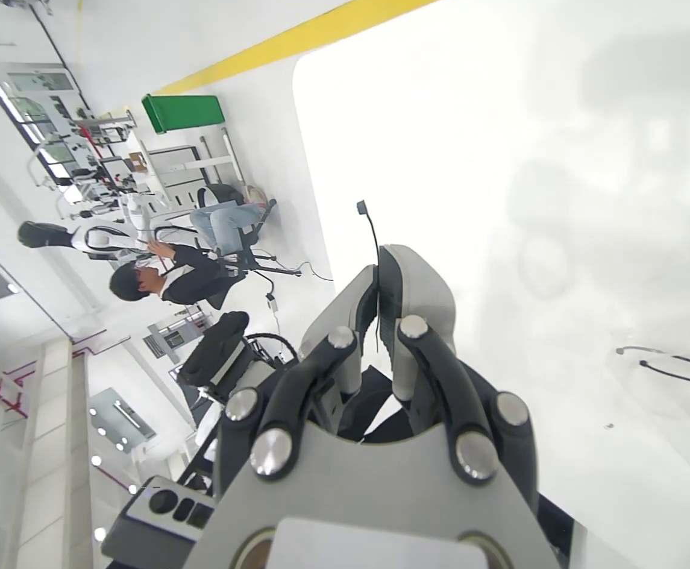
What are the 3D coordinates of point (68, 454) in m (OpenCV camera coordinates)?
(-4.301, 2.632, 5.050)

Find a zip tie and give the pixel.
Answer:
(362, 207)

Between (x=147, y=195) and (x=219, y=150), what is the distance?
735 mm

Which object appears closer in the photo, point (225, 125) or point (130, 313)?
point (225, 125)

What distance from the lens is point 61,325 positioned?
5.411 meters

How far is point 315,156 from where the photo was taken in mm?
435

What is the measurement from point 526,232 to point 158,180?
2630 millimetres

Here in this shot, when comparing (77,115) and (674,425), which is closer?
(674,425)

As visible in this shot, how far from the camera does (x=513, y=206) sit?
228mm

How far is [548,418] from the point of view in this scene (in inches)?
12.21

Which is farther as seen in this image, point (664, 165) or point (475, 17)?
point (475, 17)

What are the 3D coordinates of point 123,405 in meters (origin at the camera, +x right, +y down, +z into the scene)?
(-4.198, 2.281, 6.007)

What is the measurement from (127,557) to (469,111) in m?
0.416

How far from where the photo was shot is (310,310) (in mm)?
2785

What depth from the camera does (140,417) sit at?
20.113ft

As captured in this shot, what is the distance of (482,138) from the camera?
0.723ft

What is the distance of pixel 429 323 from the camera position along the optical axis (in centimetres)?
9.6

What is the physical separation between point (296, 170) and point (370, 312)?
180.9 centimetres
